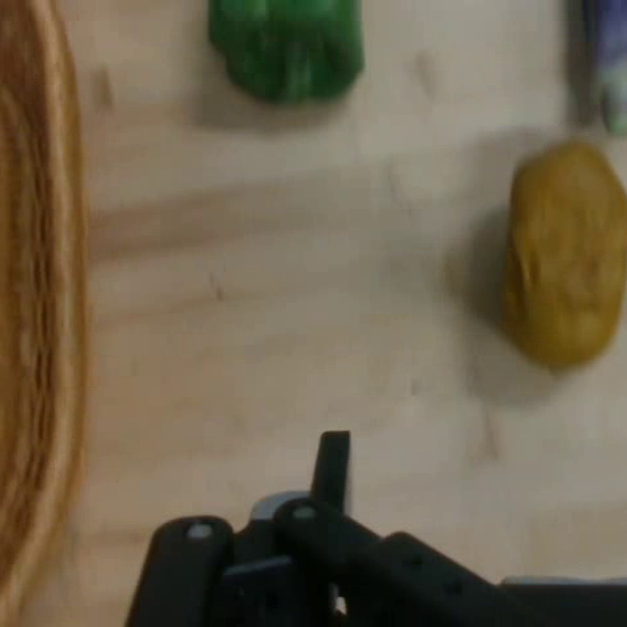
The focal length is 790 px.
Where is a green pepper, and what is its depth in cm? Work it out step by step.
Position in the image: (285, 46)
Edges: (217, 52), (362, 52)
Size in pixels = 362 - 217 = 145 px
Actual size ≈ 6.1 cm
Distance from the camera = focal length × actual size / size in pixels = 790 × 6.1 / 145 = 33.2 cm
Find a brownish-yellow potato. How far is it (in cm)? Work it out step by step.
Position in the image: (567, 254)
Edges: (555, 370), (579, 140)
Size in pixels = √((579 - 555)² + (370 - 140)²) = 231 px
Actual size ≈ 9.4 cm
Distance from the camera = focal length × actual size / size in pixels = 790 × 9.4 / 231 = 32.1 cm
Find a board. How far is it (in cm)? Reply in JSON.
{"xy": [298, 328], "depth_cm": 35.6}
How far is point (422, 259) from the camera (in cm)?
36.0
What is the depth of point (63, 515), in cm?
30.1
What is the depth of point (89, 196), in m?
0.370
